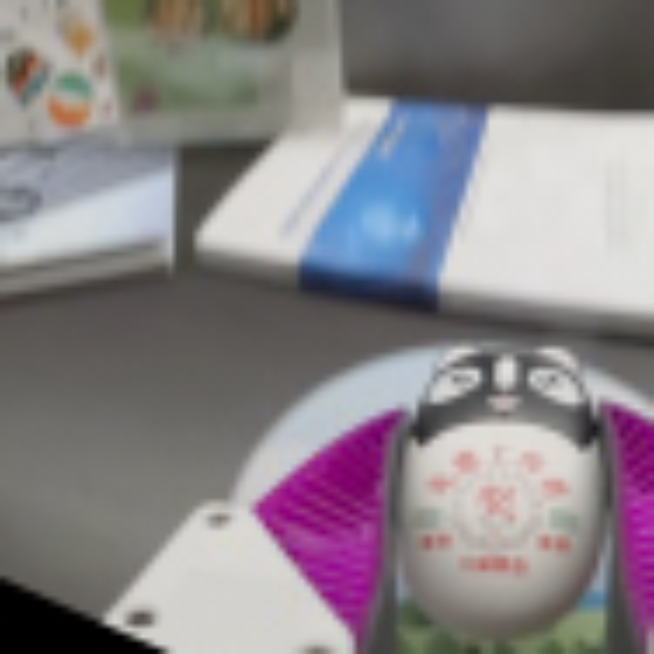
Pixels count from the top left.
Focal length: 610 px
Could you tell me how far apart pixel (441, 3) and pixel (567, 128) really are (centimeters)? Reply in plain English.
The distance of pixel (441, 3) from pixel (567, 128) is about 16.0 cm.
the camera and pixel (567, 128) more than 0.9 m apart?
no
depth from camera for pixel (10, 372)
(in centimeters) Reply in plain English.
The depth of pixel (10, 372) is 33.4 cm.
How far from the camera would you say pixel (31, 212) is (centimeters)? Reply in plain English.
Relative to the camera, pixel (31, 212) sits at a depth of 43.5 cm.
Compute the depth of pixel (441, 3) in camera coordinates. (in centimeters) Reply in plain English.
Pixel (441, 3) is at a depth of 47.0 cm.
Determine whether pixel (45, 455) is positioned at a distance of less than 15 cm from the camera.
no
